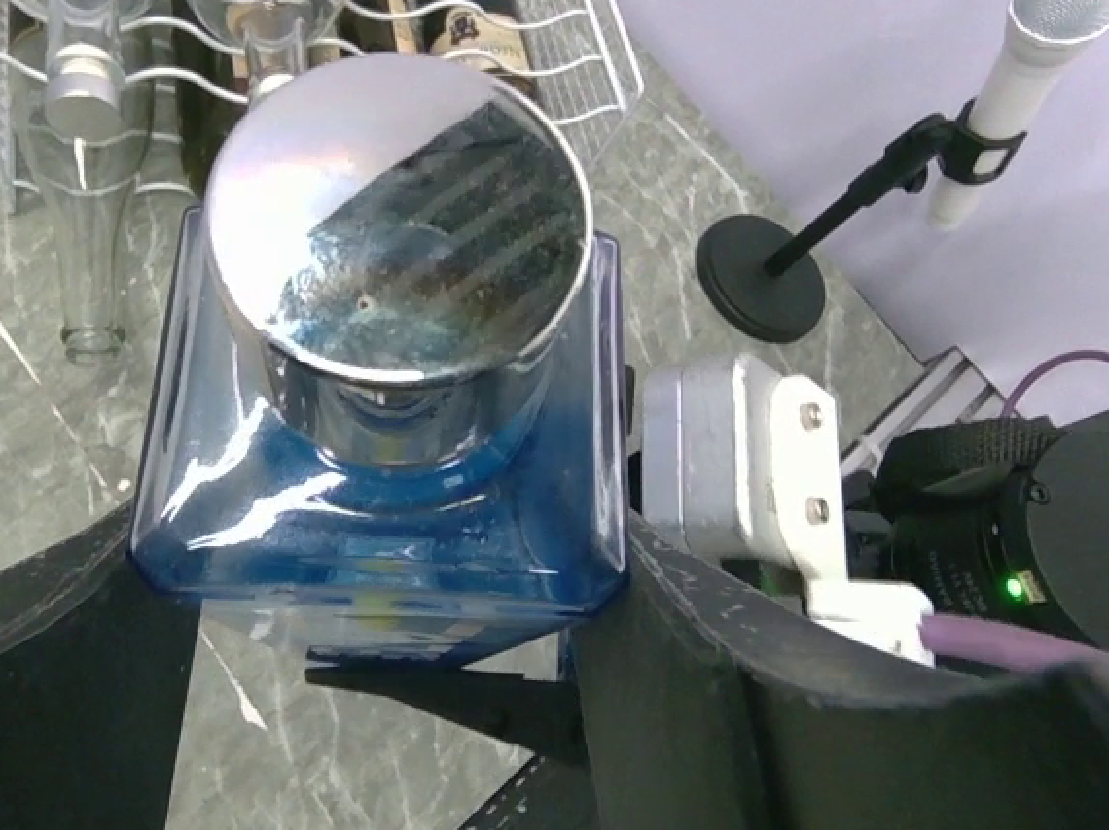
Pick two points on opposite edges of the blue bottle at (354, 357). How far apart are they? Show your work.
Physical span ≈ 5.9 cm
Edges: (162, 352), (621, 366)
Apparent span = √((621 - 162)² + (366 - 352)²) = 459 px
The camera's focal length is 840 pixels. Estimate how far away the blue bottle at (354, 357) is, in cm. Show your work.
Depth = focal length · physical span / apparent span = 840 · 5.9 / 459 = 10.8 cm
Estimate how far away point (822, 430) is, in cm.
16.7
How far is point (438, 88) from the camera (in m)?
0.08
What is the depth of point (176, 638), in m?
0.12
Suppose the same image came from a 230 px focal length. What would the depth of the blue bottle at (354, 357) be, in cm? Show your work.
Depth = focal length · physical span / apparent span = 230 · 5.9 / 459 = 3.0 cm
